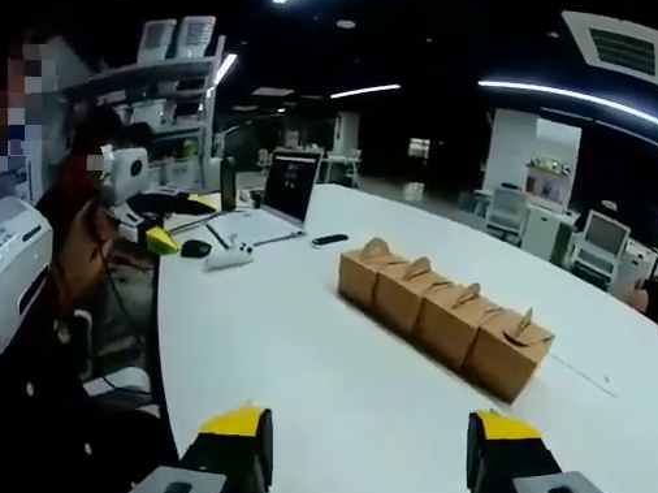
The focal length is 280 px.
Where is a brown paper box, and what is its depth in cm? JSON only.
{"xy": [403, 284], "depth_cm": 43.2}
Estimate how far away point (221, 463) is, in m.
0.060
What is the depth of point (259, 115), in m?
4.770
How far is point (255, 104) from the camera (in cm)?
461.9
